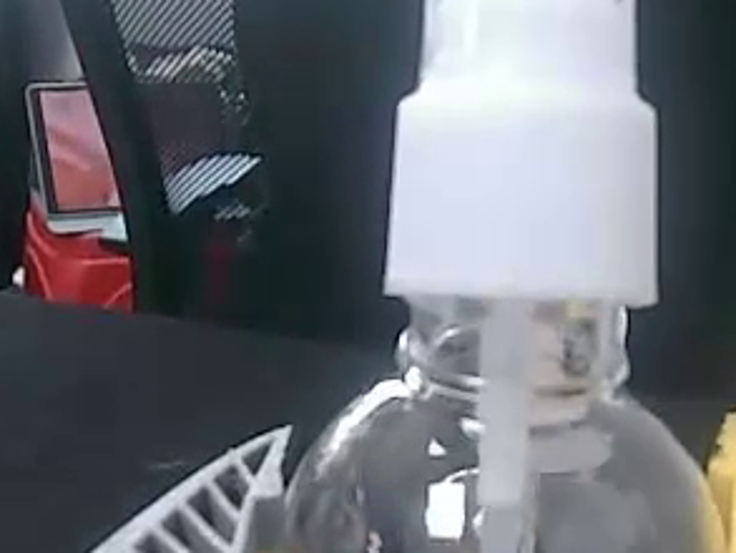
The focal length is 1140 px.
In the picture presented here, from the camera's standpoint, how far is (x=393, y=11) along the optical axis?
604 millimetres

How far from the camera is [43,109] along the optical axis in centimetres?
168.2

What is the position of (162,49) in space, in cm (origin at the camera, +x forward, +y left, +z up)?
(71.0, 12.5, 13.9)

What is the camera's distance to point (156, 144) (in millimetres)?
784

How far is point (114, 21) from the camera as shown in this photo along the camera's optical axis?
71.2cm

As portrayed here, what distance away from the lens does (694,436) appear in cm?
42.1

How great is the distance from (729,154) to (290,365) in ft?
1.006

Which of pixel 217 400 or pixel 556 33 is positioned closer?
pixel 556 33

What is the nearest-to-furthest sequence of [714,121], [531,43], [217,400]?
[531,43]
[217,400]
[714,121]

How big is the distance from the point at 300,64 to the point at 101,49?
14.9 cm

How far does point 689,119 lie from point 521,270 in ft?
1.773

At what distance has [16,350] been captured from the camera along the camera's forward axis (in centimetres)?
45.7

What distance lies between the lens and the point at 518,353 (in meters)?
0.106

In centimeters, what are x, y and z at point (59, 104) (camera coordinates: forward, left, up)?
(168.4, 44.2, 24.8)

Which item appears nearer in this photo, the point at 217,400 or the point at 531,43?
the point at 531,43

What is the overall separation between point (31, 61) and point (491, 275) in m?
2.463

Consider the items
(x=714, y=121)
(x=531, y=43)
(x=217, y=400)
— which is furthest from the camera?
(x=714, y=121)

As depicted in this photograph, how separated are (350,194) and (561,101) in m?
0.603

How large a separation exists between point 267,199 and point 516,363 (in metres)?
0.648

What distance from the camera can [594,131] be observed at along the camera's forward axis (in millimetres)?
104

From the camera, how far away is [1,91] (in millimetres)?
2445

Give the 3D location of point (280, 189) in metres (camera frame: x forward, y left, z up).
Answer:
(0.734, 0.056, 0.055)

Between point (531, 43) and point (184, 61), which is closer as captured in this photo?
point (531, 43)
